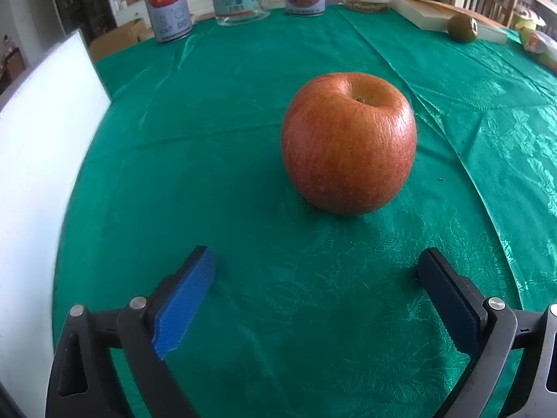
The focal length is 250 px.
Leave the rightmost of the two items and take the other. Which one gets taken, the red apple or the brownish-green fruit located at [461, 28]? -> the red apple
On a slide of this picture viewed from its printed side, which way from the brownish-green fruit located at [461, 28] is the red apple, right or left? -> left
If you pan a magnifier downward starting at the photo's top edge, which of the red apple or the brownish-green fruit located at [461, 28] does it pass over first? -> the brownish-green fruit
